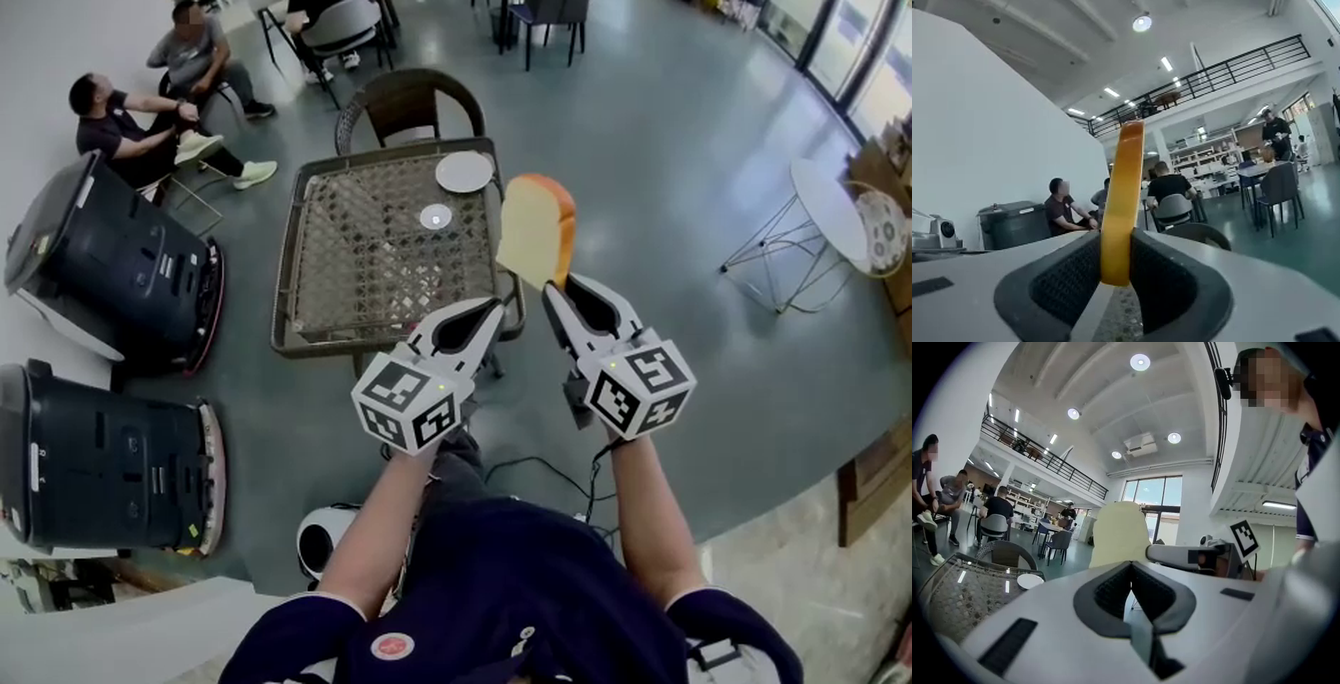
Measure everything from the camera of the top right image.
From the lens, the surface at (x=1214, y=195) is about 453.0cm away.
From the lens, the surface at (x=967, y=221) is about 123.8cm away.
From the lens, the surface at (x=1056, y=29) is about 380.1cm away.
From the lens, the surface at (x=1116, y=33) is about 458.4cm away.
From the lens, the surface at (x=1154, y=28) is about 449.8cm away.
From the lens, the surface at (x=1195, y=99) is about 431.4cm away.
